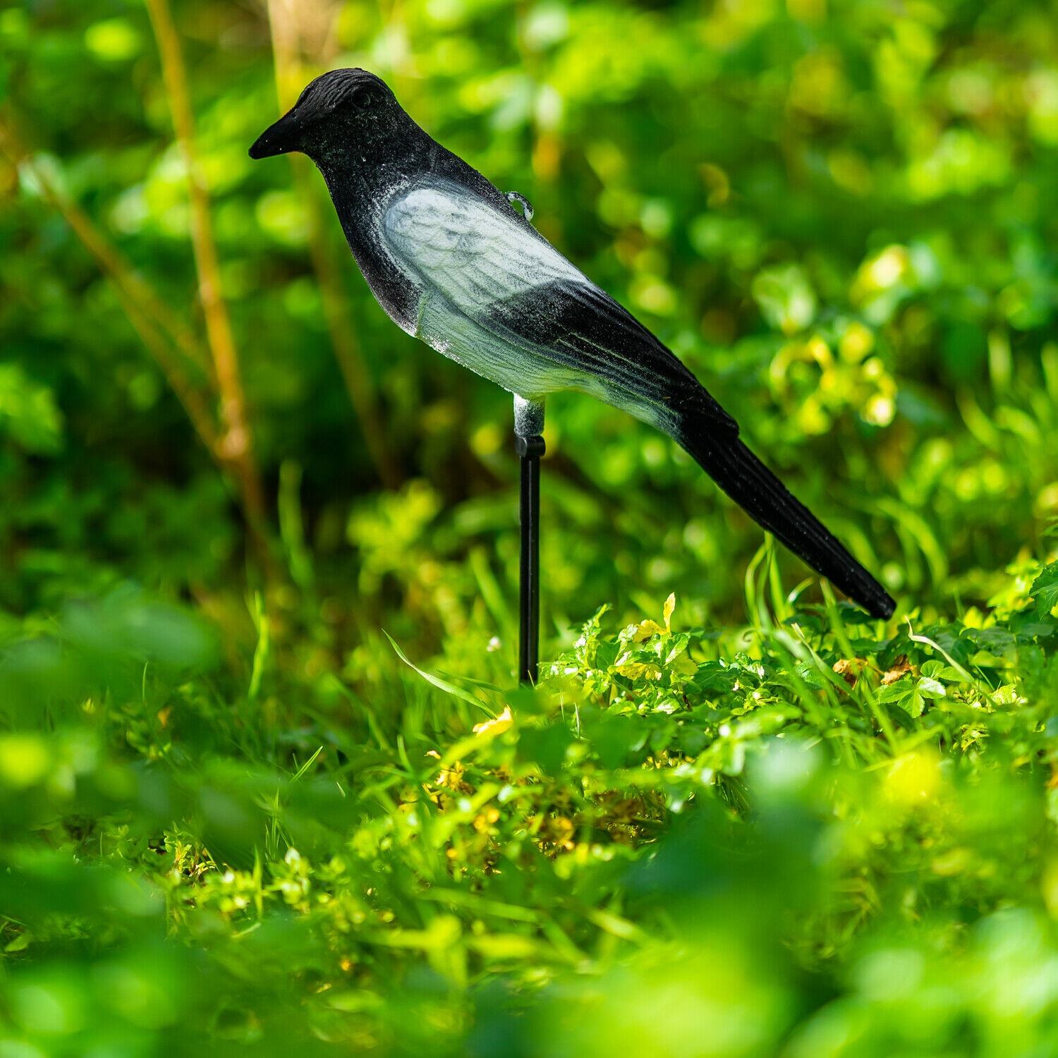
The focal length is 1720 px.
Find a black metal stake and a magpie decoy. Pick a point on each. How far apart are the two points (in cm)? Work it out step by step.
Black metal stake: at (529, 533), depth ≈ 99.5 cm
Magpie decoy: at (520, 302), depth ≈ 91.2 cm
Difference across the image ≈ 12.3 cm
Depth difference = 99.5 - 91.2 = 8.3 cm
Total distance = √(difference across the image² + depth difference²) = √(12.3² + 8.3²) = 14.8 cm
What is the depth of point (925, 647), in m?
0.992
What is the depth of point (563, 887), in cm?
87.8
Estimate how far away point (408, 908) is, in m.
0.890
